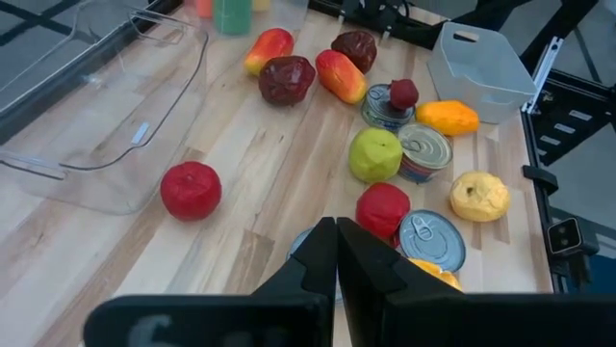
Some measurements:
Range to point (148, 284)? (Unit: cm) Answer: Point (148, 284) has a depth from the camera of 32.7cm.
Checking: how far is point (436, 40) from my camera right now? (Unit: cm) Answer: The distance between the lens and point (436, 40) is 72.6cm.
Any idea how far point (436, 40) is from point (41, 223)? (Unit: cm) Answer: Point (436, 40) and point (41, 223) sit about 79.8cm from each other.
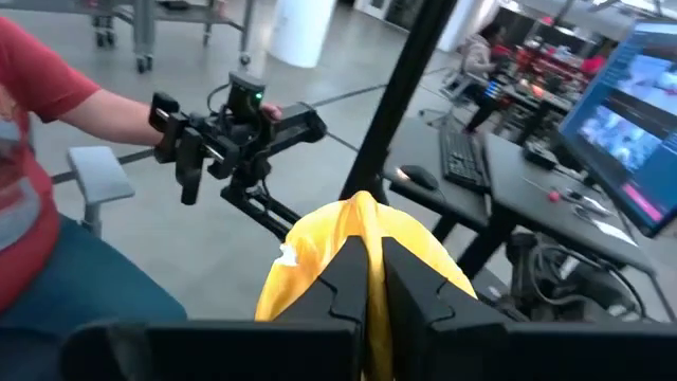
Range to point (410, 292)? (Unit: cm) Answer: Point (410, 292) has a depth from the camera of 7.0cm.
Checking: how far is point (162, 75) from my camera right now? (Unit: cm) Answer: The distance between the lens and point (162, 75) is 288.6cm.
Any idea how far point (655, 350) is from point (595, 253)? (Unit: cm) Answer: Point (655, 350) and point (595, 253) sit about 110.5cm from each other.
